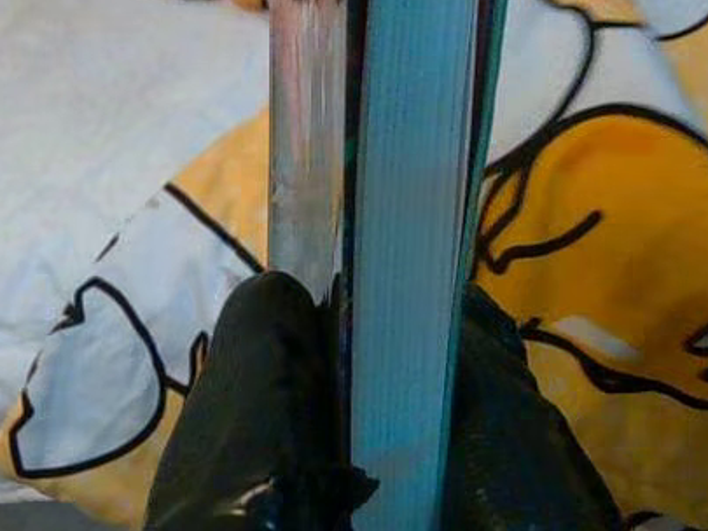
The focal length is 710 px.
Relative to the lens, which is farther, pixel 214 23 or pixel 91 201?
pixel 214 23

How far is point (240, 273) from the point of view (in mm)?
362

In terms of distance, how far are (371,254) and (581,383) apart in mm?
283

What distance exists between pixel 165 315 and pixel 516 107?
0.679 feet

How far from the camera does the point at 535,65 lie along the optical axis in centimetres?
33.5

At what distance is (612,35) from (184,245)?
0.237 metres

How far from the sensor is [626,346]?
309mm

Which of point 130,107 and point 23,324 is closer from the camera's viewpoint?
point 23,324

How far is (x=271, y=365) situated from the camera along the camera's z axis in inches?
2.72

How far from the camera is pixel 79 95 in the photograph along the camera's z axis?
24.19 inches

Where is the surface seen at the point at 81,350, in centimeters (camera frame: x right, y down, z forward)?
(-15.3, 4.8, 38.8)

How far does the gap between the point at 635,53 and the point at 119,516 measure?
1.150 ft

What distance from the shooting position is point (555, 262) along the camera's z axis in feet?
1.027

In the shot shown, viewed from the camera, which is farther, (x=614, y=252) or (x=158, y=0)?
(x=158, y=0)

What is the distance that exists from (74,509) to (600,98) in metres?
0.398

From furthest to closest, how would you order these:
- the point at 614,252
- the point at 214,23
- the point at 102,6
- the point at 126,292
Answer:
the point at 102,6 > the point at 214,23 > the point at 126,292 > the point at 614,252

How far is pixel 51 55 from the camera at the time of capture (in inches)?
27.95

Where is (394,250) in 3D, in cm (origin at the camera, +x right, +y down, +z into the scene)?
(0.3, -0.1, 6.1)

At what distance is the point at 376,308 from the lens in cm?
6.2

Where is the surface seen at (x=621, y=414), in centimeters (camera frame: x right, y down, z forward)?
(11.6, 6.5, 32.1)

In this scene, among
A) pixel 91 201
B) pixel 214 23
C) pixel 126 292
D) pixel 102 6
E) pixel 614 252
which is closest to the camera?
pixel 614 252

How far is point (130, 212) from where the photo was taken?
0.451 meters

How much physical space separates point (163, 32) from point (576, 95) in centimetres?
45.0
